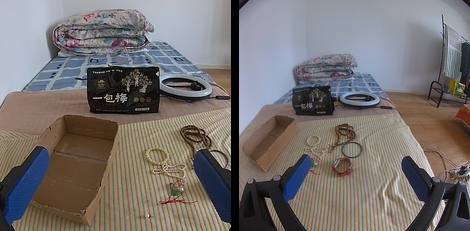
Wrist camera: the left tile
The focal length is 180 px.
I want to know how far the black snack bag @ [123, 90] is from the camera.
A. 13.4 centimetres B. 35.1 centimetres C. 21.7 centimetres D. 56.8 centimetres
D. 56.8 centimetres
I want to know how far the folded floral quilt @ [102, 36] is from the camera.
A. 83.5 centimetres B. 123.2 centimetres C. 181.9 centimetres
B. 123.2 centimetres
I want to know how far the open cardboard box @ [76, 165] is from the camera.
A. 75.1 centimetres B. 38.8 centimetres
B. 38.8 centimetres
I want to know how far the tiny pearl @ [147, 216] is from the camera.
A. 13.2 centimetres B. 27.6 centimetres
B. 27.6 centimetres
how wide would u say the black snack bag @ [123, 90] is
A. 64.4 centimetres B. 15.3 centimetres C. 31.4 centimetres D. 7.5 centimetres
B. 15.3 centimetres
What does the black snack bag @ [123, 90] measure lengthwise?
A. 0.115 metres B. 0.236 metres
B. 0.236 metres
